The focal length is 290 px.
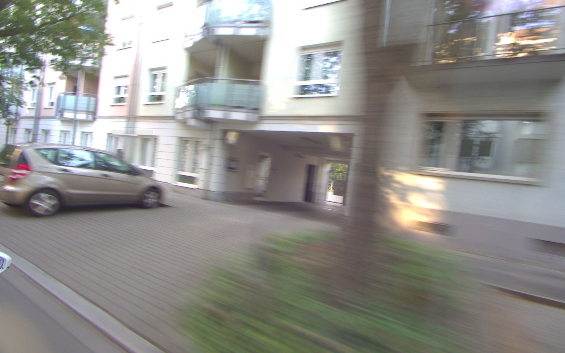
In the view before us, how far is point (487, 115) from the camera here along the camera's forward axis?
162 centimetres

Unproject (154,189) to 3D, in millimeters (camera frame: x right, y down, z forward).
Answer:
(-3858, 133, 8648)

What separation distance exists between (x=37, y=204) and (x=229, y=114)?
19.3ft

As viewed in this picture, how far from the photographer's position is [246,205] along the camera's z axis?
37.0 ft

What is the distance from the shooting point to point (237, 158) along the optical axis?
12353 millimetres

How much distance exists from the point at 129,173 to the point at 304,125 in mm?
5246

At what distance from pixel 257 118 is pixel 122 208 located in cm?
496

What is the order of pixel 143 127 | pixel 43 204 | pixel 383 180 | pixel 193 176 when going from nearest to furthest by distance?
pixel 383 180, pixel 43 204, pixel 193 176, pixel 143 127

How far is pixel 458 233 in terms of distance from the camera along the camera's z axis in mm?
6929

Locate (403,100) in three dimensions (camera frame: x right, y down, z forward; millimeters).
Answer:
(874, -591, 2111)

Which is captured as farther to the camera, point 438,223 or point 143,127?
point 143,127

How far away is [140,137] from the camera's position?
1392cm

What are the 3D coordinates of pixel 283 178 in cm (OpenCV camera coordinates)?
(-3, -33, 1557)

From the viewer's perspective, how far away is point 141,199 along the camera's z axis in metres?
8.25

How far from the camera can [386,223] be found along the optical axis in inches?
83.5

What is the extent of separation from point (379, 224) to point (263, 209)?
8557 mm

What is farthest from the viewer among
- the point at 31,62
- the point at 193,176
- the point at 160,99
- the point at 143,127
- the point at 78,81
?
the point at 78,81

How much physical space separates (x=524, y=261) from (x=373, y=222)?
6301 mm

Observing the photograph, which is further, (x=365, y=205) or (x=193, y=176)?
(x=193, y=176)

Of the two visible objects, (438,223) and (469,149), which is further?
(469,149)

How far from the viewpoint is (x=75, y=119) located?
16.6m

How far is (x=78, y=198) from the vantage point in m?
6.84

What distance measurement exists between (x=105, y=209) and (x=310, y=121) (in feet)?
20.7
